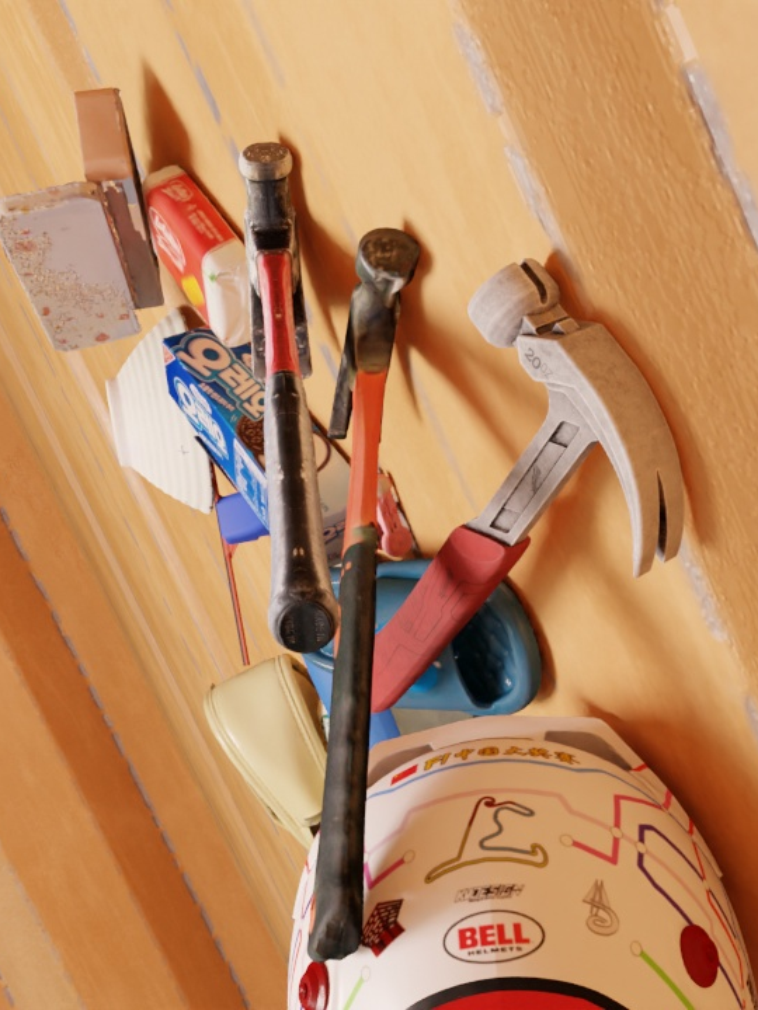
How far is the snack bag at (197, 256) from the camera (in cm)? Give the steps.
Opposite edges: (143, 182), (251, 331)
Actual span parallel to the image plane ~ 12.8 cm
Apparent span = sqrt((251 - 143)**2 + (331 - 182)**2) = 184 px
Focal length ~ 1290 px
Depth = focal length * actual span / apparent span = 1290 * 12.8 / 184 = 89.7 cm
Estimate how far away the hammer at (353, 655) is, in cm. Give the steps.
Opposite edges: (381, 229), (321, 961)
Actual span parallel to the image plane ~ 34.7 cm
Apparent span = sqrt((381 - 321)**2 + (961 - 229)**2) = 734 px
Depth = focal length * actual span / apparent span = 1290 * 34.7 / 734 = 61.0 cm
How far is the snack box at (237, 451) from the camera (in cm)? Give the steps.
Opposite edges: (165, 338), (335, 557)
Actual span parallel to the image plane ~ 19.8 cm
Apparent span = sqrt((335 - 165)**2 + (557 - 338)**2) = 277 px
Depth = focal length * actual span / apparent span = 1290 * 19.8 / 277 = 92.2 cm
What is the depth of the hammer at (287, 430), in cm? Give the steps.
Opposite edges: (271, 142), (303, 652)
Actual span parallel to the image plane ~ 25.7 cm
Apparent span = sqrt((303 - 271)**2 + (652 - 142)**2) = 511 px
Depth = focal length * actual span / apparent span = 1290 * 25.7 / 511 = 64.9 cm
